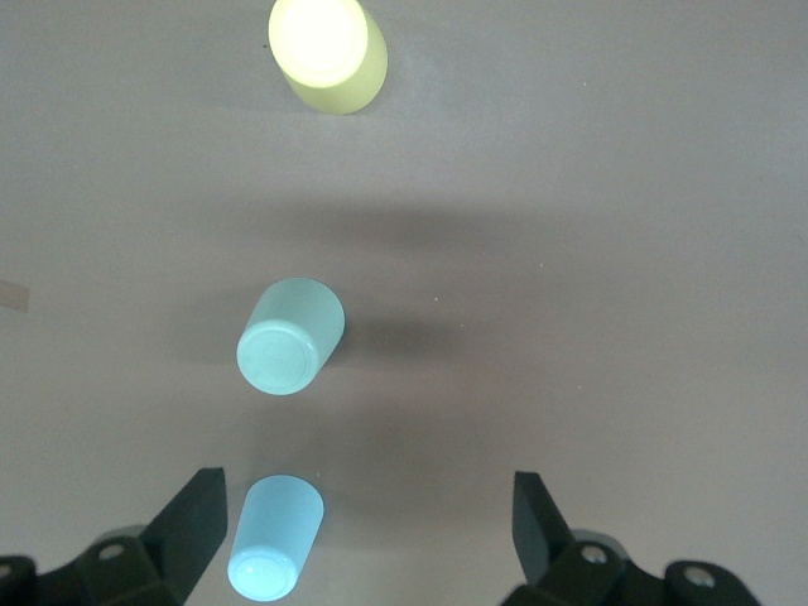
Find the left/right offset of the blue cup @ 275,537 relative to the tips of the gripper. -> left 9.5cm
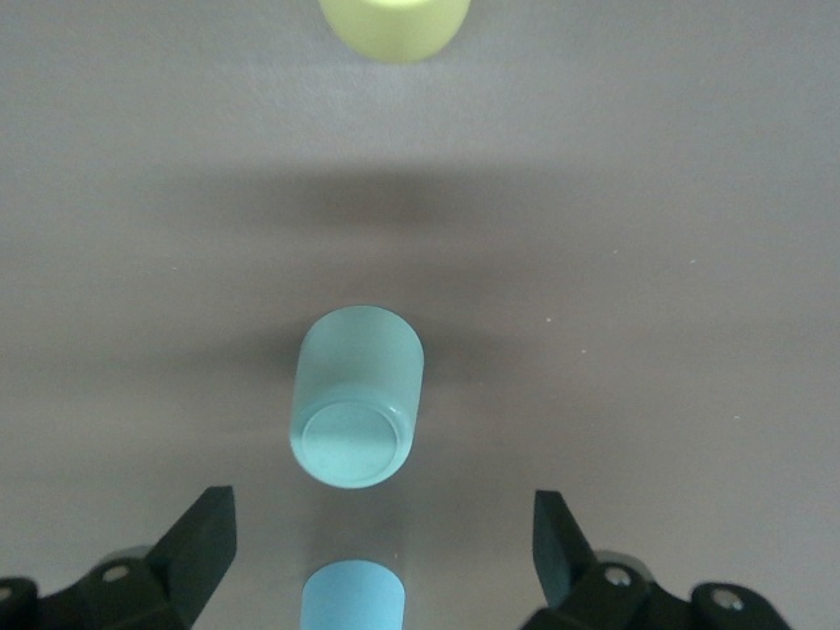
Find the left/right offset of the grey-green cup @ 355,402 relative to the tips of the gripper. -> left 1.9cm
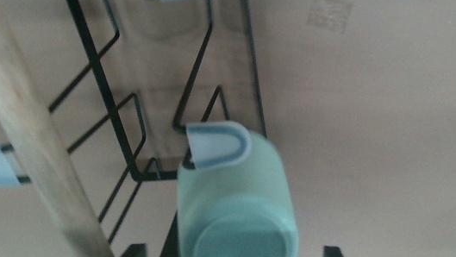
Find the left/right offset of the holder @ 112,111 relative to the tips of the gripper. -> left 11.6cm
